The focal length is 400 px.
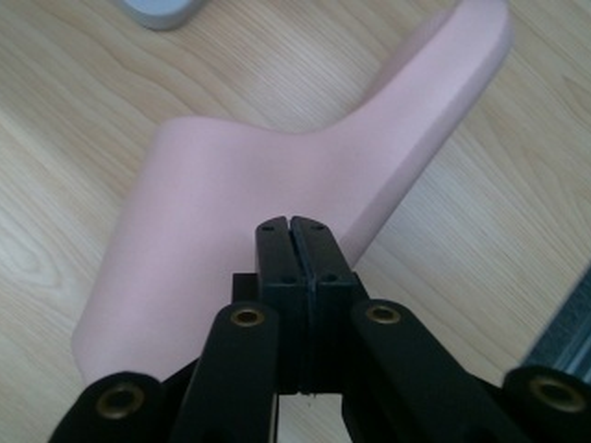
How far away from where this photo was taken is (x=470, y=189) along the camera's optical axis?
9.61 inches

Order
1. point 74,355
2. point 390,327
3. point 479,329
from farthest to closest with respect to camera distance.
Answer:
point 479,329 → point 74,355 → point 390,327

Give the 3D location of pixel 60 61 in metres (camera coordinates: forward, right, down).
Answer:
(0.209, -0.130, -0.088)

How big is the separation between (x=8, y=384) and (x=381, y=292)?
0.198m

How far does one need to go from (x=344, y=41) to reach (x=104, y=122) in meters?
0.146

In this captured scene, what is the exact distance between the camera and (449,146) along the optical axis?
24.5cm

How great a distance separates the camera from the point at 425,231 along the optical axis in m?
0.236

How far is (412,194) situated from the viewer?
0.237m

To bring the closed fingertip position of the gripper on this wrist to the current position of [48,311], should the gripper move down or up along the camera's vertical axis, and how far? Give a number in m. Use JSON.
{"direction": "down", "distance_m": 0.039}

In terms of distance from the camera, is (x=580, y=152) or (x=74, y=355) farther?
(x=580, y=152)

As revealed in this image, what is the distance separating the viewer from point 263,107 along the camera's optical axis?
0.745 ft

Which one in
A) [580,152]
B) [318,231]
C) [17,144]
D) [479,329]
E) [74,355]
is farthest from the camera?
[580,152]

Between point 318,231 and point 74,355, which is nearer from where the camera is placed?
point 318,231

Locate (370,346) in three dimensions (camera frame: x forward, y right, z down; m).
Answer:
(0.064, 0.011, 0.019)

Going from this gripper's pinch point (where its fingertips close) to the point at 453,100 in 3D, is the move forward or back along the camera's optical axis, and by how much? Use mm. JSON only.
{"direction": "forward", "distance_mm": 57}

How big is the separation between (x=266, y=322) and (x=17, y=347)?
0.186 metres

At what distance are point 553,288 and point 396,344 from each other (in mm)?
226

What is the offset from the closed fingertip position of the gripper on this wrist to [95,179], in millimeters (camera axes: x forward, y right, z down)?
(92, -105, -29)

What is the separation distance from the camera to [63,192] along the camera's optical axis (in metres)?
0.201

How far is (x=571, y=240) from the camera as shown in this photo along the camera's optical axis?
0.252 meters

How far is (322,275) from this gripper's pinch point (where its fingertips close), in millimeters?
34

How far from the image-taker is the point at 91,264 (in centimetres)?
20.0

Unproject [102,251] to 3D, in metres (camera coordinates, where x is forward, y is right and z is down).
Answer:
(0.201, -0.101, 0.016)

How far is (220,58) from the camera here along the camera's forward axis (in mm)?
226

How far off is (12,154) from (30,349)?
0.337 ft

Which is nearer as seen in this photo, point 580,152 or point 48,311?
point 48,311

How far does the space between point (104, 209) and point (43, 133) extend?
53 mm
